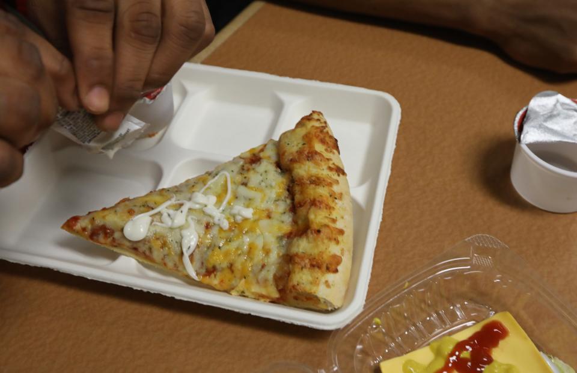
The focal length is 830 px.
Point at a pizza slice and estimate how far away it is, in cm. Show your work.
Position in the image: (247, 222)
Opposite edges: (64, 229), (350, 212)
Apparent size = sqrt((350 - 64)^2 + (229 - 212)^2) = 287 px
True size: about 17.3 cm
Depth = focal length * true size / apparent size = 830 * 17.3 / 287 = 50.0 cm
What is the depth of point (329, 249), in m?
0.476
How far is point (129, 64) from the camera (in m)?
0.439
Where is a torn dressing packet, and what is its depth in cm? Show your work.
Position in the image: (128, 128)
Opposite edges: (55, 130), (173, 110)
Apparent size = sqrt((173 - 55)^2 + (130 - 110)^2) = 120 px
True size: about 7.5 cm
Depth = focal length * true size / apparent size = 830 * 7.5 / 120 = 51.9 cm
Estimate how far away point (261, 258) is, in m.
0.488
